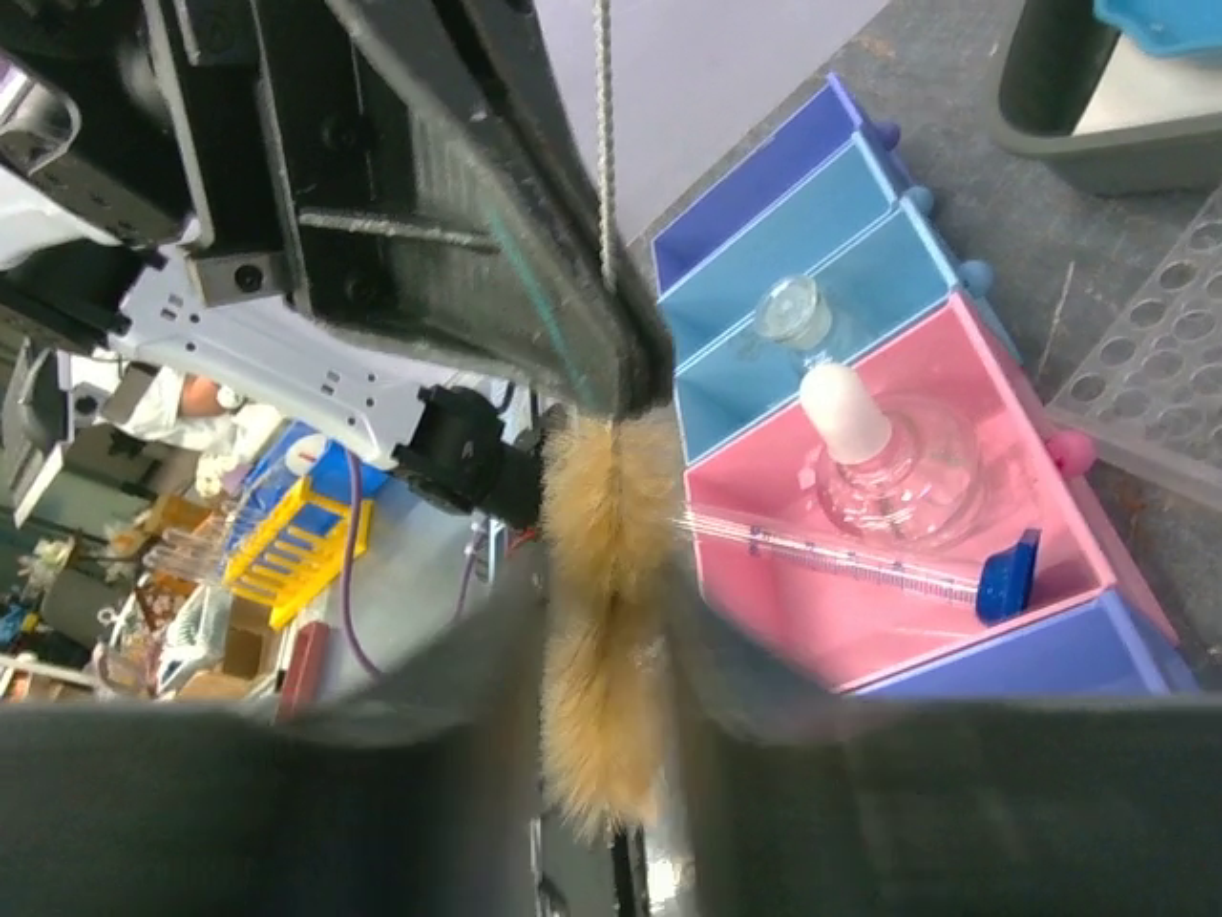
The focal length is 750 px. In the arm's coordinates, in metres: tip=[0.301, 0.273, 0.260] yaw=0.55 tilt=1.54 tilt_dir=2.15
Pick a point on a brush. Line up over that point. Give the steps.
Brush: pixel (613, 495)
Going straight down, the gripper lands at: (1043, 791)
Gap right in the image ~ 0.020 m, ignoring height (the point only appears left of the landing spot because of the viewpoint)
Gap up in the image ~ -0.002 m
Image right, in the arm's axes = (cos(yaw), sin(yaw)) = (cos(0.55), sin(0.55)) = (0.853, 0.523)
Image up, in the arm's axes = (-sin(yaw), cos(yaw)) = (-0.523, 0.853)
Move = gap right * image right + gap up * image up = 0.020 * (0.853, 0.523) + (-0.002) * (-0.523, 0.853) = (0.018, 0.009) m
Goal = tip + move = (0.301, 0.273) + (0.018, 0.009) = (0.319, 0.282) m
Length of the move = sqrt(0.018**2 + 0.009**2) = 0.02012 m
Lined up already (within 0.02 m)? 0.02012 >= 0.02, so no
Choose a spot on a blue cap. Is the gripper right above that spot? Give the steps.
Blue cap: pixel (1007, 574)
Going straight down, the gripper lands at: (1043, 791)
Gap right in the image ~ 0.027 m, ignoring height (the point only appears left of the landing spot because of the viewpoint)
Gap up in the image ~ 0.067 m
Image right, in the arm's axes = (cos(yaw), sin(yaw)) = (cos(0.55), sin(0.55)) = (0.853, 0.523)
Image up, in the arm's axes = (-sin(yaw), cos(yaw)) = (-0.523, 0.853)
Move = gap right * image right + gap up * image up = 0.027 * (0.853, 0.523) + 0.067 * (-0.523, 0.853) = (-0.012, 0.071) m
Goal = tip + move = (0.301, 0.273) + (-0.012, 0.071) = (0.289, 0.344) m
Length of the move = sqrt((-0.012)**2 + 0.071**2) = 0.072 m
Lined up (within 0.02 m)? 0.072 >= 0.02, so no
